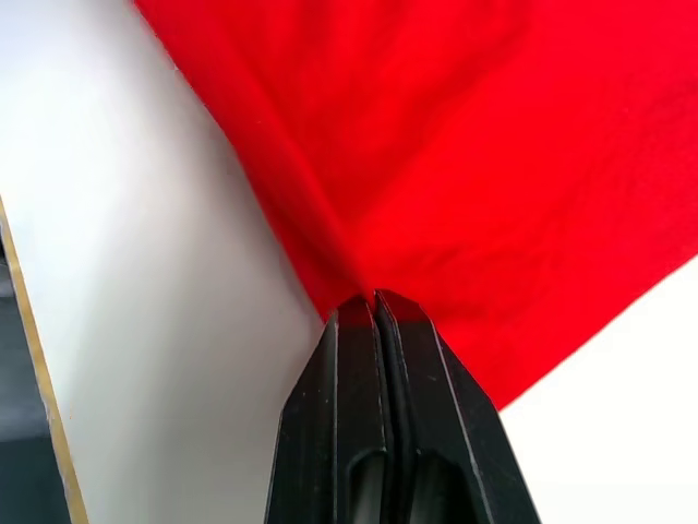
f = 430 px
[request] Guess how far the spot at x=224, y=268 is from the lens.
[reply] 12.4 centimetres
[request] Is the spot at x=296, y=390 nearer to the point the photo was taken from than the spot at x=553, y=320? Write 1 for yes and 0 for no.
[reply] 1
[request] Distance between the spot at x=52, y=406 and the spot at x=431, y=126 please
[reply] 13.0 centimetres
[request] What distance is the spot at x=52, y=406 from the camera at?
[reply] 11.1 centimetres
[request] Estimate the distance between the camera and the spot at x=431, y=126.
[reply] 12.9 centimetres
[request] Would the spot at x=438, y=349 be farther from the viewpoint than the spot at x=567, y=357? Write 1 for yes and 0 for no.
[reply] 0
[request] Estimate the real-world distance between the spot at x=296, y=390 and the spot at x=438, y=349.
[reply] 2.4 centimetres
